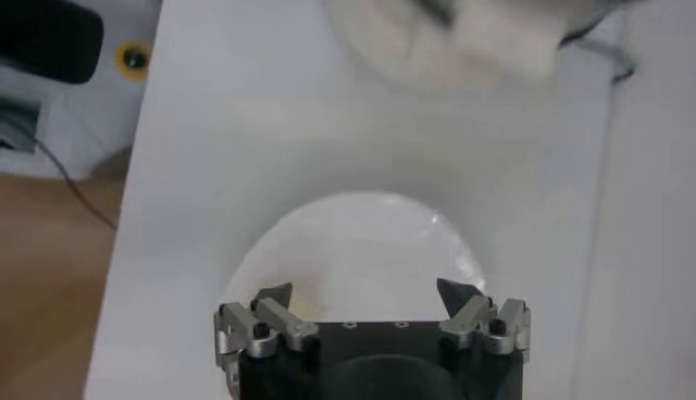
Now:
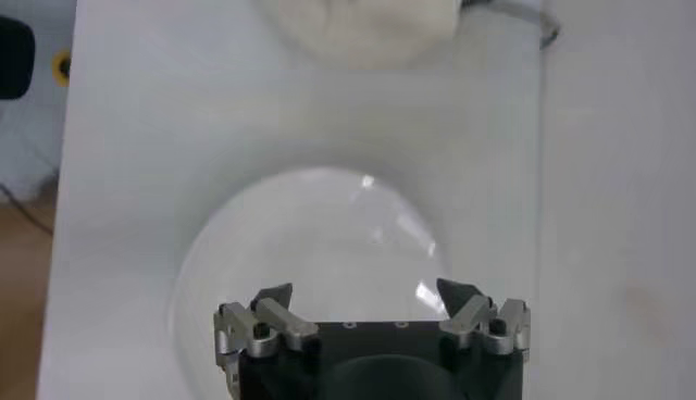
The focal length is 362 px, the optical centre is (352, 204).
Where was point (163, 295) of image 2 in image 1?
[212, 300]
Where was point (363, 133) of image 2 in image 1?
[422, 157]
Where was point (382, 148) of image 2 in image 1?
[439, 174]
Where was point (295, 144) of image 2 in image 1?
[354, 162]
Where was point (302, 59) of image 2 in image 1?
[370, 77]
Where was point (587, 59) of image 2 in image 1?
[666, 102]
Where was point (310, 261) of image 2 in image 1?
[356, 281]
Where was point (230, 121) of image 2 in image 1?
[293, 134]
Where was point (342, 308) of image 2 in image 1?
hidden
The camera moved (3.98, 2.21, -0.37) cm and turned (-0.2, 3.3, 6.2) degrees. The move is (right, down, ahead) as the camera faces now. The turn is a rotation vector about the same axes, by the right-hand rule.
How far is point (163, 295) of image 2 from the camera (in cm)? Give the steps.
Same point in image 1: (212, 300)
Lens distortion: small
Without the rotation = (212, 300) rotated by (0.2, -3.3, -6.2) degrees = (199, 317)
Disparity in x = 199 − 163 = 36 px
Pixels from centre = 199 − 352 = -153 px
Depth = (focal length × move right − pixels from centre × move ahead) ÷ disparity = (362 × 3.98 − (-153) × (-0.37)) ÷ 36 = (1440.76 − 56.61) ÷ 36 = 1384.15 ÷ 36 = 38.4 cm
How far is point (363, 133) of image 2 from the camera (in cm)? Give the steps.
Same point in image 1: (422, 157)
Lens distortion: small
Without the rotation = (422, 157) rotated by (0.2, -3.3, -6.2) degrees = (395, 150)
Disparity in x = 395 − 363 = 32 px
Pixels from centre = 395 − 352 = 43 px
Depth = (focal length × move right − pixels from centre × move ahead) ÷ disparity = (362 × 3.98 − 43 × (-0.37)) ÷ 32 = (1440.76 − (-15.91)) ÷ 32 = 1456.67 ÷ 32 = 45.5 cm
